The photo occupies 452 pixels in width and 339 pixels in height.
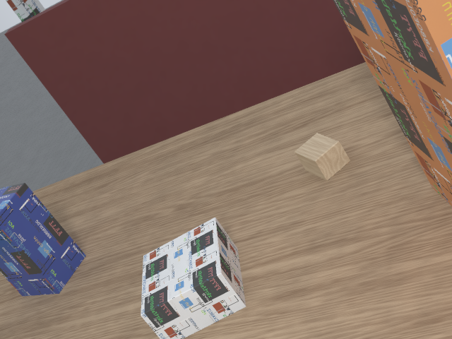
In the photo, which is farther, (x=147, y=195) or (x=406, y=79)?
(x=147, y=195)

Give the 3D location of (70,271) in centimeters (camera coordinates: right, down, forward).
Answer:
(-19.8, 12.9, 99.6)

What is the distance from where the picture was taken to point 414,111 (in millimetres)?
619

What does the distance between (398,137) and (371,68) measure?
18.9cm

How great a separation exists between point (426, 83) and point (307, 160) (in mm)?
338

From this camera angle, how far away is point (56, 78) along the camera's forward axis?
1.448m

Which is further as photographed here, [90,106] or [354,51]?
[90,106]

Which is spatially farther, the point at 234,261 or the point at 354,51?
the point at 354,51

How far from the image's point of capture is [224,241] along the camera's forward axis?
0.807 metres

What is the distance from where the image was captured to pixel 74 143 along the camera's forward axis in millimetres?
3313

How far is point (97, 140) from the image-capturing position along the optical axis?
151.7 centimetres

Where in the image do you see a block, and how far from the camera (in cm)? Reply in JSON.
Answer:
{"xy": [322, 156], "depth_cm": 84.4}

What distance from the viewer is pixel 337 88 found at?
101.3 centimetres

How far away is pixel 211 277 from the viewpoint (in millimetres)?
739

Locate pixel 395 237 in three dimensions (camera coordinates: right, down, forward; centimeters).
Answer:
(15.5, 6.3, 72.1)

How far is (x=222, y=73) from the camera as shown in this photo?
4.474 ft

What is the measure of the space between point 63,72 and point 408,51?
1008 millimetres

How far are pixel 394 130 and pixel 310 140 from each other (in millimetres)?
93
